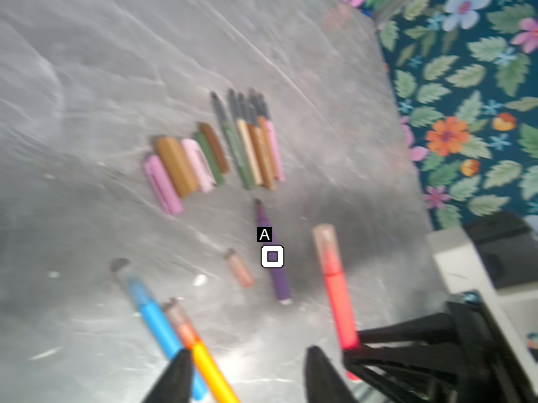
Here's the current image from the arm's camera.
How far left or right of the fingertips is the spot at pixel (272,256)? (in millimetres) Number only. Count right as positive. 29
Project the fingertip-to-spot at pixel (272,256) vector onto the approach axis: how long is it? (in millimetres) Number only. 192
